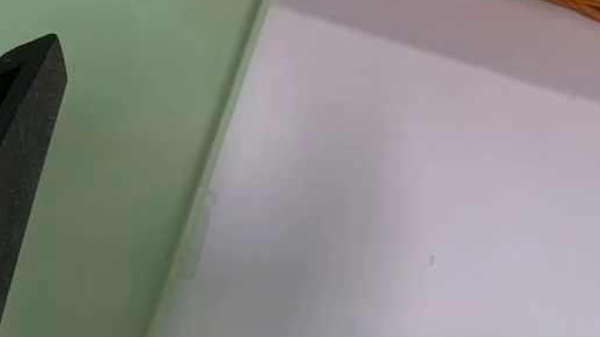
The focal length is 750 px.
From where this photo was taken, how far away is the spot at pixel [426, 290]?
about 25.8cm
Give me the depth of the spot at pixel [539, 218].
about 27.3cm
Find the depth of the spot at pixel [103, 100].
about 26.6cm
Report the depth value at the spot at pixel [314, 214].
about 26.3cm
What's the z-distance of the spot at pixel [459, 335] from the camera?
about 25.4cm
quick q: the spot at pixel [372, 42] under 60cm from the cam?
yes
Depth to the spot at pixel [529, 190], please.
about 27.7cm
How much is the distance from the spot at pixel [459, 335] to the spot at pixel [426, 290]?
about 1.7cm
